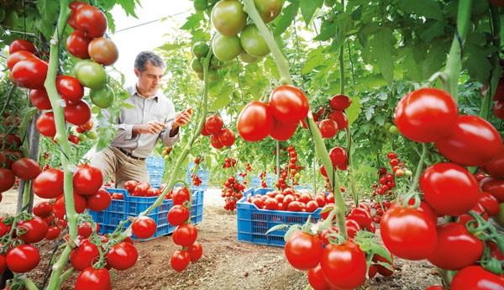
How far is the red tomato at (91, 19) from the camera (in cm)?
96.7
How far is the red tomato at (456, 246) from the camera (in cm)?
50.9
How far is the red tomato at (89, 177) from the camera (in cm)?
97.6
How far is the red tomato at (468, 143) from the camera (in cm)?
48.8
